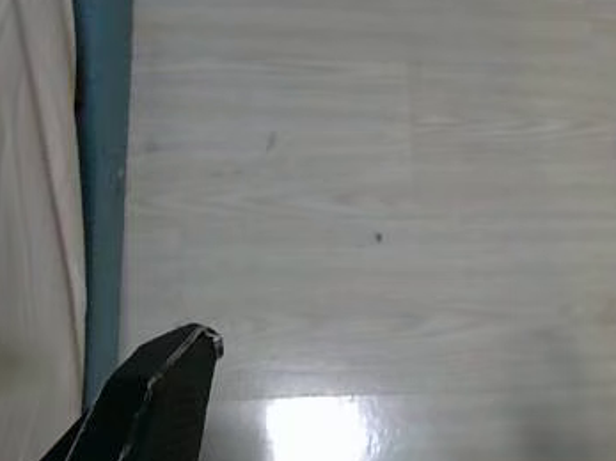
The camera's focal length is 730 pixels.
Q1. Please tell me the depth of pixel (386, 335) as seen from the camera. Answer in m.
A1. around 0.739 m

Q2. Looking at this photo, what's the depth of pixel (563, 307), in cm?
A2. around 75.5 cm

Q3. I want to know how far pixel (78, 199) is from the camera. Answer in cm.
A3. around 46.3 cm

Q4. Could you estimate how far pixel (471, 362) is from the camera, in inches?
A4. around 28.9 in

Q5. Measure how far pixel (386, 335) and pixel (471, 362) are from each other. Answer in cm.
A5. around 9.4 cm

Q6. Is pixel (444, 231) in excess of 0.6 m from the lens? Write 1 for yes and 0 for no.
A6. 1

